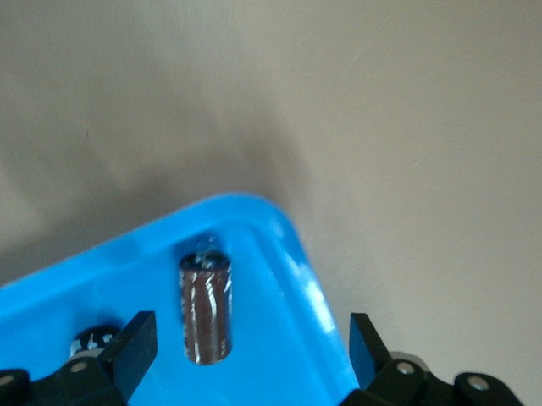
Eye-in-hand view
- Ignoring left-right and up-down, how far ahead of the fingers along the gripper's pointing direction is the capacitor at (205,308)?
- Approximately 0.006 m
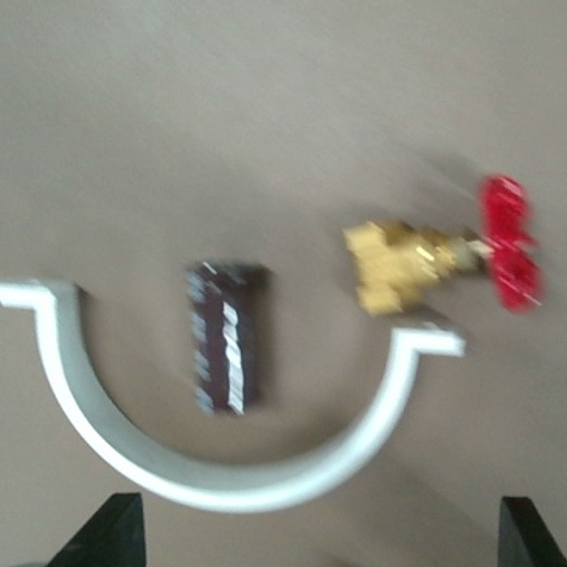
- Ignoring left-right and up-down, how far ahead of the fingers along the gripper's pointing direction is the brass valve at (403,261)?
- Approximately 0.079 m
